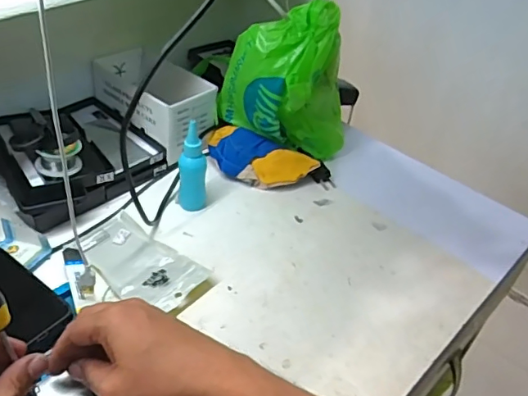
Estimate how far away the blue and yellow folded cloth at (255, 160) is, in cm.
73.2
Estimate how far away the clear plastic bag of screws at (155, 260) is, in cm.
58.4
